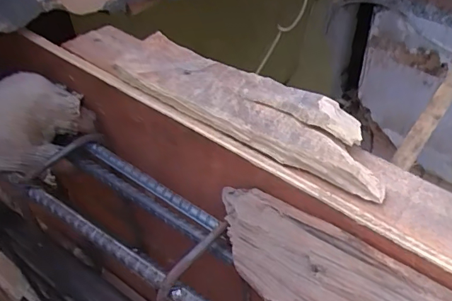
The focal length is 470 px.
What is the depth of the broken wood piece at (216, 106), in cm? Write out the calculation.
Endpoints: (65, 46), (382, 183)
Real size ≈ 29.0 cm
Apparent size = √((382 − 65)² + (183 − 46)²) = 345 px
Distance = focal length × real size / apparent size = 470 × 29.0 / 345 = 39.5 cm
